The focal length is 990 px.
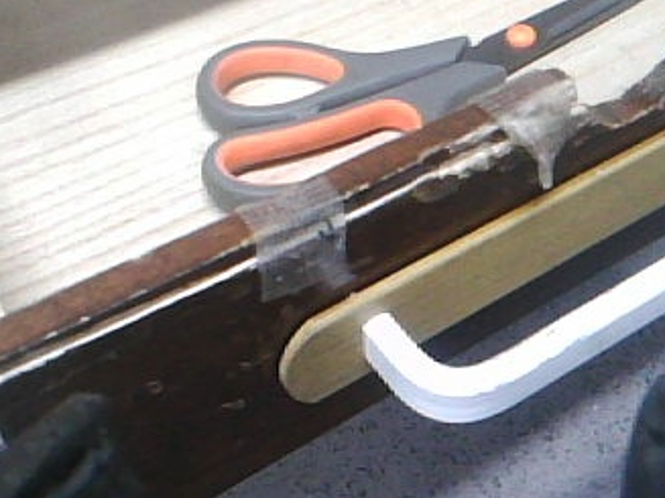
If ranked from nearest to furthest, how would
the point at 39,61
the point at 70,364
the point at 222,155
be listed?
the point at 70,364 → the point at 222,155 → the point at 39,61

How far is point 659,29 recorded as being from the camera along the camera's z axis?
1.139 ft

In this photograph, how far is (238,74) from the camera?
346 millimetres

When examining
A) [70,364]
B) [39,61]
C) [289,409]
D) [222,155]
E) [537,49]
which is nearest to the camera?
[70,364]

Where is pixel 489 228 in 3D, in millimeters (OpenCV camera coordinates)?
(35, -5, 224)

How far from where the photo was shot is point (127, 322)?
18.4cm

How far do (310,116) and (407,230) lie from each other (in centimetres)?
11.4

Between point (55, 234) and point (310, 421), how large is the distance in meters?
0.112

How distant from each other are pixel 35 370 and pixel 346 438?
21.0 cm

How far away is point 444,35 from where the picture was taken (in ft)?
1.180

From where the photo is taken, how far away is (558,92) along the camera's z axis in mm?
217

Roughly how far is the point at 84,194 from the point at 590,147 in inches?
6.50

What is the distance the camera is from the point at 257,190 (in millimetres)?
300

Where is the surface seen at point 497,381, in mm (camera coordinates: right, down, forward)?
(35, 28, 208)

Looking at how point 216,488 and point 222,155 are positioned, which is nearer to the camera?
point 216,488

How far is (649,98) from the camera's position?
0.772 ft

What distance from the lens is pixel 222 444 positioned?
22.6 cm

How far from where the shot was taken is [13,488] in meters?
0.088

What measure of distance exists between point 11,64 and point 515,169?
8.72 inches

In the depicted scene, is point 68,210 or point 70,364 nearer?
point 70,364

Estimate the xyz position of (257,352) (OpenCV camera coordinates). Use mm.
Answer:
(-16, 22, 212)

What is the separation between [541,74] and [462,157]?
3.3 cm

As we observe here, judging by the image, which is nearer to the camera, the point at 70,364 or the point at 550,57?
the point at 70,364
